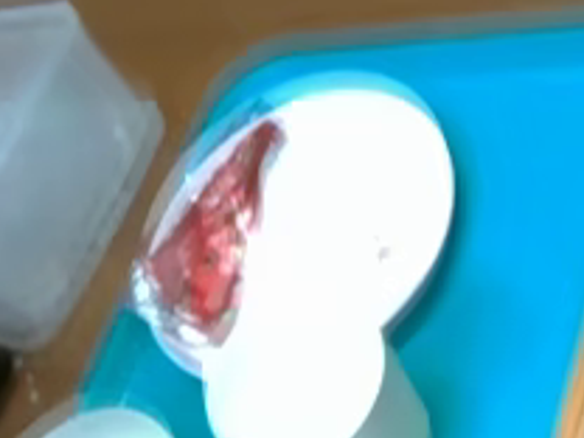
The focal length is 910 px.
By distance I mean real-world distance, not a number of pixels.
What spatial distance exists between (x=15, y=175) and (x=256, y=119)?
0.14m

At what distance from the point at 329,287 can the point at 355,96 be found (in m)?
0.12

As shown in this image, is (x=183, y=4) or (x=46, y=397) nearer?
(x=46, y=397)

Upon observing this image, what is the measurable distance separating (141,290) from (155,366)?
44mm

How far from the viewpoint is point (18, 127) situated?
52.8cm

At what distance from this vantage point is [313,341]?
35.9 cm

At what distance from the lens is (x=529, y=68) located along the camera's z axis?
0.50 meters

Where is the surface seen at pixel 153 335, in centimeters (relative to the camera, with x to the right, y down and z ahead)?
(-7.8, 6.7, 52.8)

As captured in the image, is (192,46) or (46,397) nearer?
(46,397)

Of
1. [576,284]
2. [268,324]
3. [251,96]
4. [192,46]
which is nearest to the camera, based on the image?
[268,324]

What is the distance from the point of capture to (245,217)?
0.52m

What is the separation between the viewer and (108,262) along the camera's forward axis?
23.03 inches

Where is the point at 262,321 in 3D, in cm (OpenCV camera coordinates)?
(-1.1, 4.2, 37.8)

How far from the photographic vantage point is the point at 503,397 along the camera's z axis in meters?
0.40

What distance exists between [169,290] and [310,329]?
6.03 inches

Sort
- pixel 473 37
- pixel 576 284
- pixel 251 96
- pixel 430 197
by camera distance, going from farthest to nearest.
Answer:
pixel 251 96, pixel 473 37, pixel 430 197, pixel 576 284

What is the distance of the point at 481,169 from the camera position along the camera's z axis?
0.48 metres

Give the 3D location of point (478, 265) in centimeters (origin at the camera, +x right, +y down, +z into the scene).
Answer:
(9.2, 2.3, 44.3)

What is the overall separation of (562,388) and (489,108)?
176 millimetres

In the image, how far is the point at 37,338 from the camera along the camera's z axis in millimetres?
569

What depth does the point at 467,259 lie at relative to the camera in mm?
448

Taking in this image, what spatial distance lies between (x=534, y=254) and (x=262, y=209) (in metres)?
0.16

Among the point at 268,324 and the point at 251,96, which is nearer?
the point at 268,324
